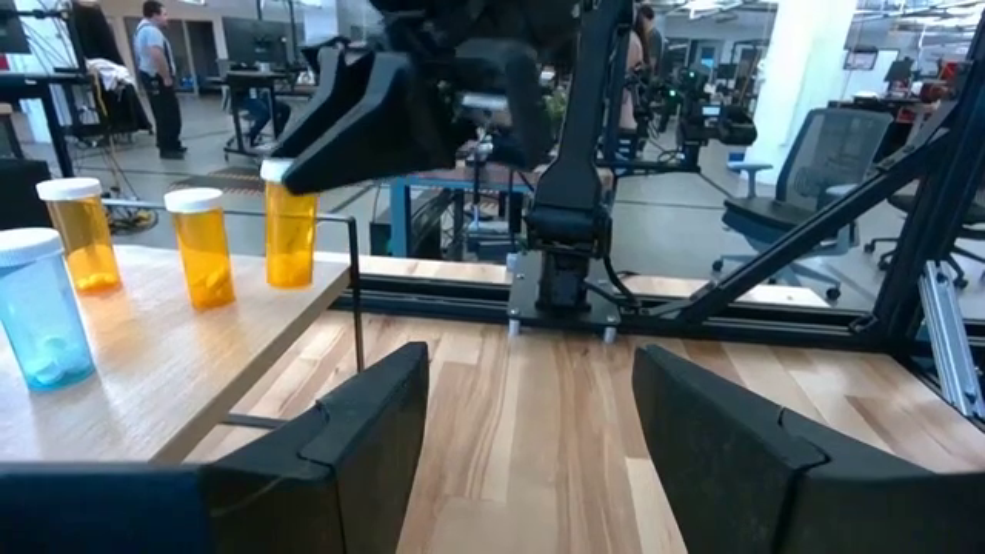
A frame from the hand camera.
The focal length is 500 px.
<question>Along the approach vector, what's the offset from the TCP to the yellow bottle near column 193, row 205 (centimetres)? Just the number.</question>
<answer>16</answer>
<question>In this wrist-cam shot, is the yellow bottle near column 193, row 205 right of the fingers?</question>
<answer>no</answer>
